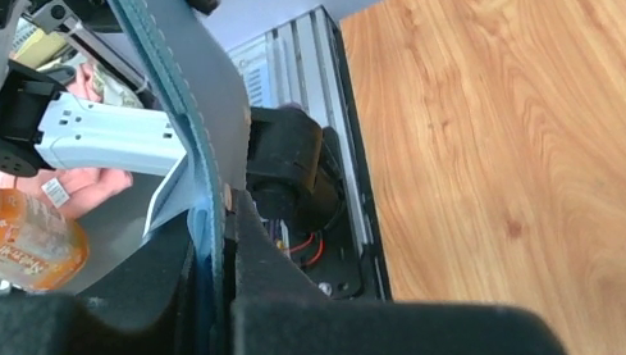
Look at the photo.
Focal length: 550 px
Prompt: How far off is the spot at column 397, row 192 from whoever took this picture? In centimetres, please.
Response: ~56.0 cm.

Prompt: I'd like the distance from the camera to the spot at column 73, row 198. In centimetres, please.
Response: ~72.0 cm.

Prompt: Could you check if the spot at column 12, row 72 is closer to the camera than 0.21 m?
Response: No.

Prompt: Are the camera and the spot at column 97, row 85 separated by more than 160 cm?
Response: No.

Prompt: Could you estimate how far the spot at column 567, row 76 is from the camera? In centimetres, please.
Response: ~53.8 cm.

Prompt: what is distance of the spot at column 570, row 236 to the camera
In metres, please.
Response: ~0.471 m.

